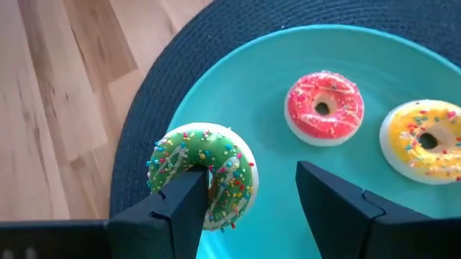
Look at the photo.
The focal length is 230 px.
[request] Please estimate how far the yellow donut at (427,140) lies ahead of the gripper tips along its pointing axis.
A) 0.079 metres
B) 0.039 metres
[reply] B
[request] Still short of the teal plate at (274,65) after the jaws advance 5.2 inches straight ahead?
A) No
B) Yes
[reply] A
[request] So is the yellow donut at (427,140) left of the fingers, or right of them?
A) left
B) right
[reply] B
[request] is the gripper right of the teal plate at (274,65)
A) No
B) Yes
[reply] A
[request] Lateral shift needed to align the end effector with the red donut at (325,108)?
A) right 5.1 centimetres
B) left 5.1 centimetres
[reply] A
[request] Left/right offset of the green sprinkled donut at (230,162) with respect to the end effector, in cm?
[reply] left 1.2 centimetres
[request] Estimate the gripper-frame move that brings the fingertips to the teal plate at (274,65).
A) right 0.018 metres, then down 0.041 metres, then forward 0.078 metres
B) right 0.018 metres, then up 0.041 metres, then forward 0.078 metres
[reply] B
